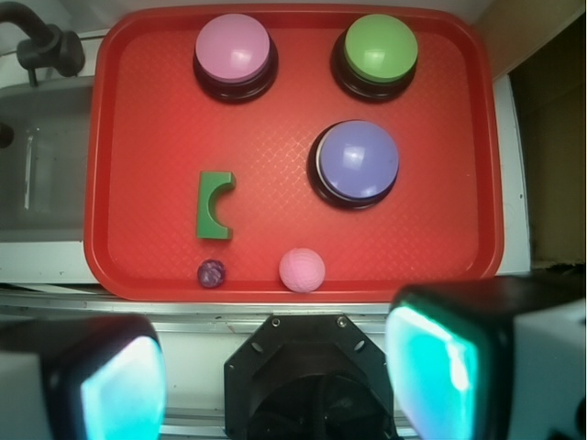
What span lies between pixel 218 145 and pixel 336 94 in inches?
5.22

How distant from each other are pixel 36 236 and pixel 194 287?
18.0 cm

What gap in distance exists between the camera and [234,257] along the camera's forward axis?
29.9 cm

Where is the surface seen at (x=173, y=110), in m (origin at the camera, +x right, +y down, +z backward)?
(-0.109, -0.118, -0.308)

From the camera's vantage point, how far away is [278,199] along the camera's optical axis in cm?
30.4

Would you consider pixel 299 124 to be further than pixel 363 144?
Yes

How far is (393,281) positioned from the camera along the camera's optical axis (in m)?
0.299

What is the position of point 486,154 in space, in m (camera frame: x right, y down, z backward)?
(0.213, -0.072, -0.297)

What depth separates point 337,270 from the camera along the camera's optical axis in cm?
30.0

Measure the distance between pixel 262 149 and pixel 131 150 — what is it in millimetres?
135

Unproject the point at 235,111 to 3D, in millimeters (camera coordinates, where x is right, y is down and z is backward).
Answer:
(-45, -116, -309)

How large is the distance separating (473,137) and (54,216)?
44.9 cm

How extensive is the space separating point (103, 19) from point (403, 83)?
1.075 ft

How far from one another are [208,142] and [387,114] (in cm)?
18.7

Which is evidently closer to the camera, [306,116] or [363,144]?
[363,144]

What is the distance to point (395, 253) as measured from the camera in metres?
0.301

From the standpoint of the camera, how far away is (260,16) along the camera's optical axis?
0.305 m

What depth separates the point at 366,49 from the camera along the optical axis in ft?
0.917

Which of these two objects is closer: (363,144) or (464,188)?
(363,144)

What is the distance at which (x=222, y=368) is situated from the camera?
290mm

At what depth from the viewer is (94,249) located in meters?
0.286
